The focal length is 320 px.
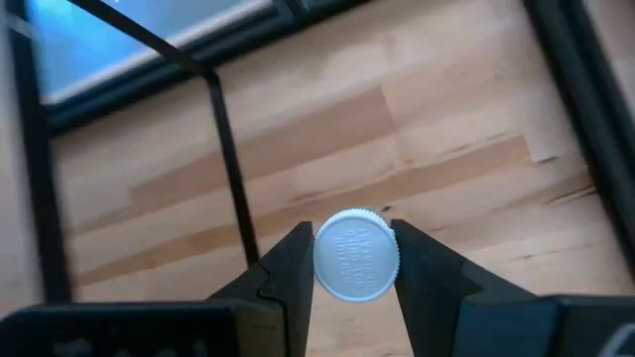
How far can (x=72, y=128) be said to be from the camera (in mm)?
303

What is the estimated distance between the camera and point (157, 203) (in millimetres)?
275

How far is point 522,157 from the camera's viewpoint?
0.207 meters

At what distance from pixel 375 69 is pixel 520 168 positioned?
0.389ft

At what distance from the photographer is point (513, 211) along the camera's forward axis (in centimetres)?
20.6

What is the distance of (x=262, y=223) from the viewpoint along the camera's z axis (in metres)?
0.249

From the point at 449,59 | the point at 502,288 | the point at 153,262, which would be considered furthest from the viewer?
the point at 153,262

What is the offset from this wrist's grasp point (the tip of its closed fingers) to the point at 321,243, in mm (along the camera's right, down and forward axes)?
(-11, 1, -13)

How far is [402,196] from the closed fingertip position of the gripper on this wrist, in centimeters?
12.4

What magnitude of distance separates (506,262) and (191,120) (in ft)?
0.854

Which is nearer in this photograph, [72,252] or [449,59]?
[449,59]

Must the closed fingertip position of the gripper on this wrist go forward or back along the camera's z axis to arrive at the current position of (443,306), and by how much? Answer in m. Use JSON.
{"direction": "back", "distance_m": 0.043}

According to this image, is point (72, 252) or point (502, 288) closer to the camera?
point (502, 288)

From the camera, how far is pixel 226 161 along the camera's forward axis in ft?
0.857

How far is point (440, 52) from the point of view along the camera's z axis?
0.732ft

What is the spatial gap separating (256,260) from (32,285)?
23.1 centimetres

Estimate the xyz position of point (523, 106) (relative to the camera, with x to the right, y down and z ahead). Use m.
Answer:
(0.130, -0.048, 0.209)

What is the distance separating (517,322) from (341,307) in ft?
0.650

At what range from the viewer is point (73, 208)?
29.7cm

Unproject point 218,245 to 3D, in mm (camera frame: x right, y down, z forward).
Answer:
(-85, 53, 257)

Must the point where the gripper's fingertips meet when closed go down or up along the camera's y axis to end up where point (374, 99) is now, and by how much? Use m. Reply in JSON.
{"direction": "up", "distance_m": 0.077}

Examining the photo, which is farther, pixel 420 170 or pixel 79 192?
pixel 79 192

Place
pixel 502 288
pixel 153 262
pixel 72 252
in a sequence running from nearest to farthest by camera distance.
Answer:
pixel 502 288 < pixel 153 262 < pixel 72 252

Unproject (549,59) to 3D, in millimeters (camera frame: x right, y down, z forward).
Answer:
(141, -75, 200)

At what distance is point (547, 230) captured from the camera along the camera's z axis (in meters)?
0.200

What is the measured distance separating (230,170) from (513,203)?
0.206 m

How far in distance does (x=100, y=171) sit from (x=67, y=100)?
71 mm
